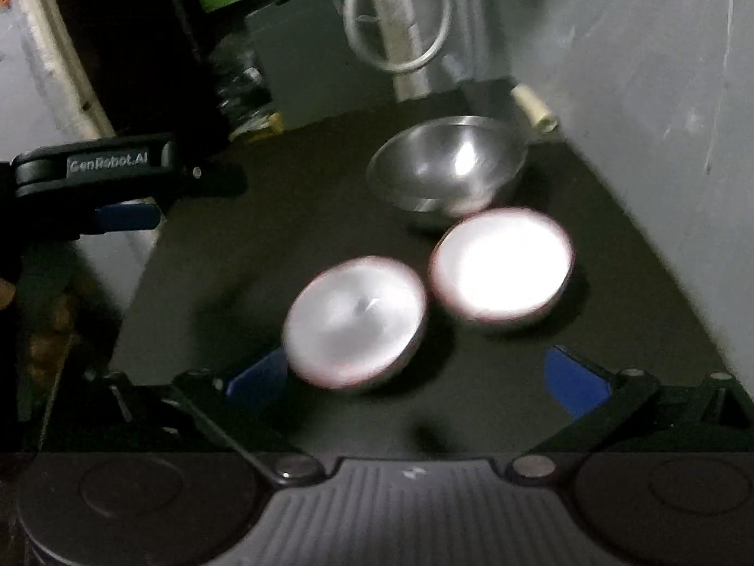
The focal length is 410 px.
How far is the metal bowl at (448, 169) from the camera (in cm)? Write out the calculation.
True size ≈ 12.4 cm
Edges: (379, 197), (523, 139)
Size in the image = √((523 - 379)² + (197 - 139)²) = 155 px
Depth = focal length · true size / size in the image = 410 · 12.4 / 155 = 32.8 cm
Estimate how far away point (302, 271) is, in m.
0.327
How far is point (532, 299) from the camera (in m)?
0.226
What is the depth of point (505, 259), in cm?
26.5
